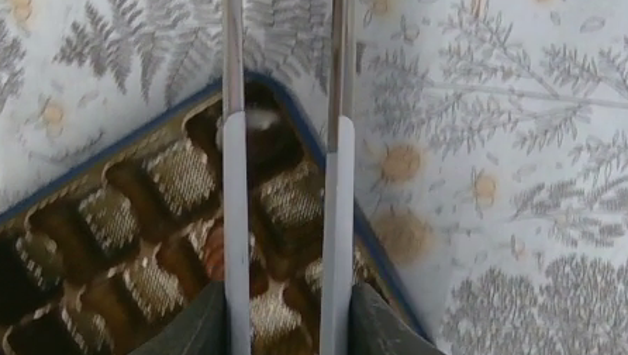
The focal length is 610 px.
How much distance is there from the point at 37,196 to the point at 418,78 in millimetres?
191

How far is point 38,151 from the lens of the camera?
320mm

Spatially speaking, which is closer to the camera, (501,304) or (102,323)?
(102,323)

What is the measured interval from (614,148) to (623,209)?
0.032m

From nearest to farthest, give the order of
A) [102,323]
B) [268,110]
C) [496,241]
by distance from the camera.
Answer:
[268,110], [102,323], [496,241]

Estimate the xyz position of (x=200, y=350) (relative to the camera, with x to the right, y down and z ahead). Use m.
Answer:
(-0.018, 0.028, 0.097)

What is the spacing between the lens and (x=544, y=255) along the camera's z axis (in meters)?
0.320

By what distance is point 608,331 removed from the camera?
324mm

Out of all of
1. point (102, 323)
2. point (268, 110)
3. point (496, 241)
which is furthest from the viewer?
point (496, 241)

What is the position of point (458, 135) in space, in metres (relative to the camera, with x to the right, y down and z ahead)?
(0.073, -0.021, 0.314)

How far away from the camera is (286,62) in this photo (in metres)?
0.312

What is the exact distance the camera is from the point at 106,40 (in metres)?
0.313

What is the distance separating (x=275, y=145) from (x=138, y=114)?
8.5cm

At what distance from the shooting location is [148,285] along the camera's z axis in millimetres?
293

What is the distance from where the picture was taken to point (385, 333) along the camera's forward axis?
10.3cm

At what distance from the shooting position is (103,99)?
0.316m

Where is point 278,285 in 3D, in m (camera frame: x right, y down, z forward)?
(-0.017, 0.050, 0.280)

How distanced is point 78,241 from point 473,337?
8.31 inches

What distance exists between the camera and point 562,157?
31.4cm

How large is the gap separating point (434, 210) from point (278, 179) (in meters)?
0.090

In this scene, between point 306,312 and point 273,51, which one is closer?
point 306,312

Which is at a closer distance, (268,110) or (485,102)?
(268,110)

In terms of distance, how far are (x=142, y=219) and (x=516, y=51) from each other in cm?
20.1
